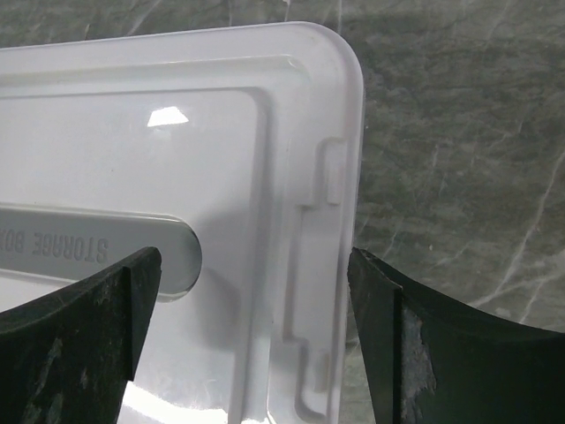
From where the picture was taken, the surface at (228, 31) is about 17cm away.
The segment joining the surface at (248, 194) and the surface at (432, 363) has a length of 10cm.
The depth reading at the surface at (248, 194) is 16cm.
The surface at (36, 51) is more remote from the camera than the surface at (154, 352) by 4cm.
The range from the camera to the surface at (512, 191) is 27cm.
